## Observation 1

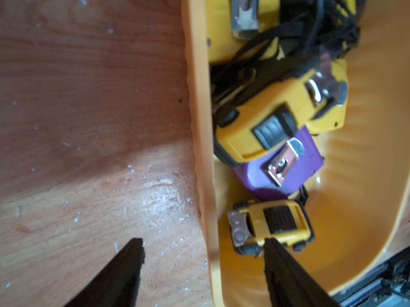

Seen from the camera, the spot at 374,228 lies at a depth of 0.149 meters.
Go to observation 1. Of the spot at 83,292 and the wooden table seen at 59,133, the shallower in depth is the spot at 83,292.
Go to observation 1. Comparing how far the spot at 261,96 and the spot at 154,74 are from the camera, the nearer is the spot at 261,96.
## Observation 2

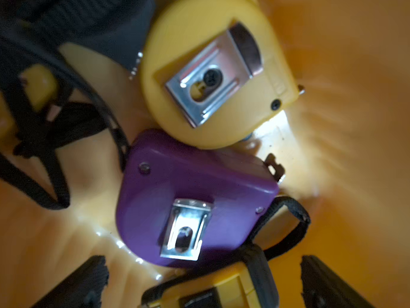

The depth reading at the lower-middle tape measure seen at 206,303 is 0.096 meters.
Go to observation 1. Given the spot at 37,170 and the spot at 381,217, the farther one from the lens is the spot at 381,217.
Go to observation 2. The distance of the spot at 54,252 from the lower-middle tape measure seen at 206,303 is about 0.081 meters.
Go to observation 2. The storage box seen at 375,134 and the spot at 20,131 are 0.141 meters apart.
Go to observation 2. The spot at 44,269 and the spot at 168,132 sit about 0.088 meters from each other.
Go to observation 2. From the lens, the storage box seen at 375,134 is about 0.079 meters away.
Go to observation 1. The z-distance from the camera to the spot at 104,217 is 0.132 meters.
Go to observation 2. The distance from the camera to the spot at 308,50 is 0.082 meters.
